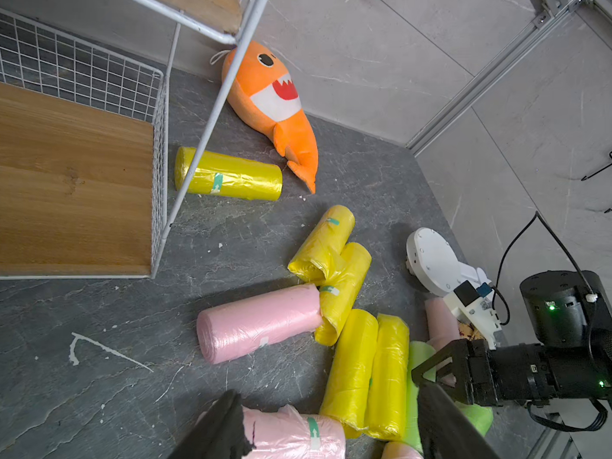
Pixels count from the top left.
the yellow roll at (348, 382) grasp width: 0.047 metres.
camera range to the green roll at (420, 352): 0.410 metres.
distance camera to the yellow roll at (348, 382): 0.324 metres.
